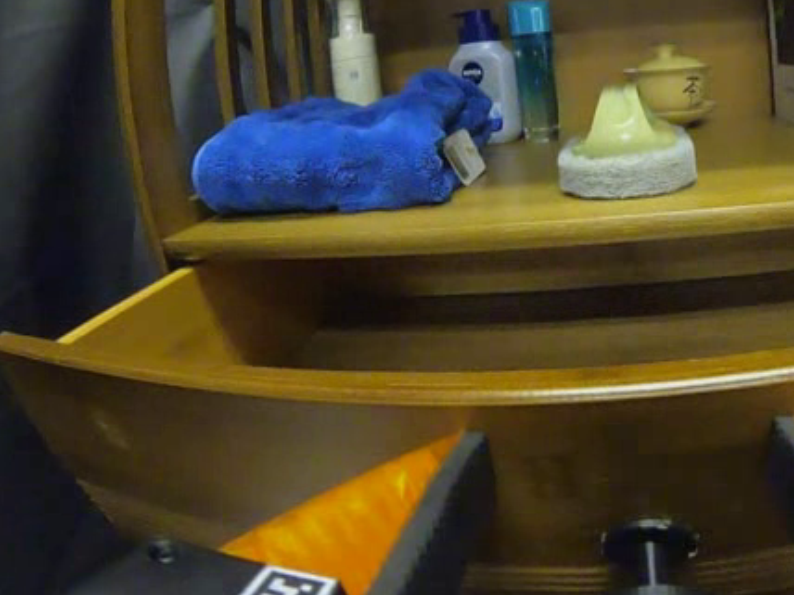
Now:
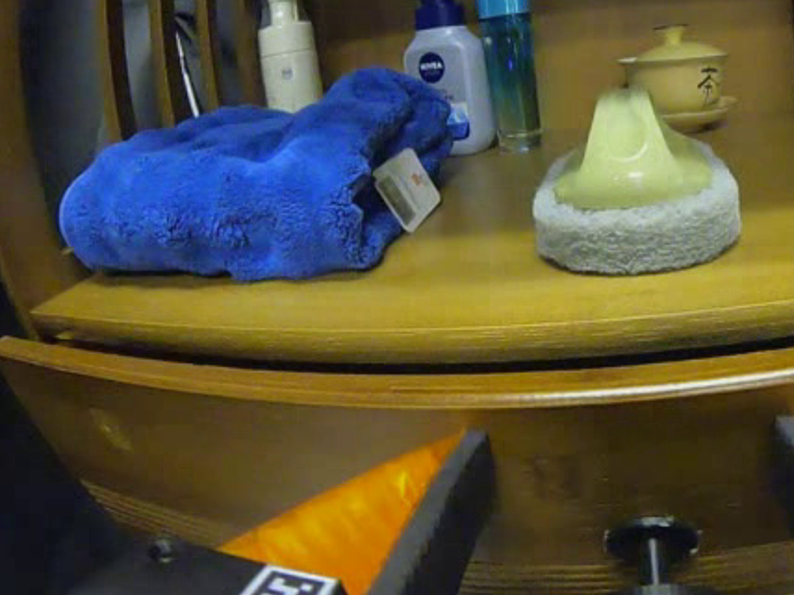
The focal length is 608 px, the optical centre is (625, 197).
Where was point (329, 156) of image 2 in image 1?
[419, 124]
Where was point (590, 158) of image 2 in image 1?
[594, 128]
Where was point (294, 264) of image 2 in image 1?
[390, 197]
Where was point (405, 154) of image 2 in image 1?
[462, 133]
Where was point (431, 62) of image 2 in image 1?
[472, 69]
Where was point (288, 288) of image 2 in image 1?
[383, 215]
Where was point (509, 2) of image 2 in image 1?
[535, 23]
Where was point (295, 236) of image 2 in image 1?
[395, 176]
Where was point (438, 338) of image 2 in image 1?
[497, 232]
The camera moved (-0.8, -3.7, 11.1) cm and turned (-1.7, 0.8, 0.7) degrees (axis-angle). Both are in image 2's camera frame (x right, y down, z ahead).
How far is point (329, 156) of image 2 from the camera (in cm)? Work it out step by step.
Same point in image 1: (419, 124)
Lens distortion: too large to triangulate
Estimated depth ≈ 21.0 cm
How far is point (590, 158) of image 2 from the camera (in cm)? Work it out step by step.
Same point in image 1: (594, 128)
Lens distortion: too large to triangulate
Estimated depth ≈ 21.1 cm
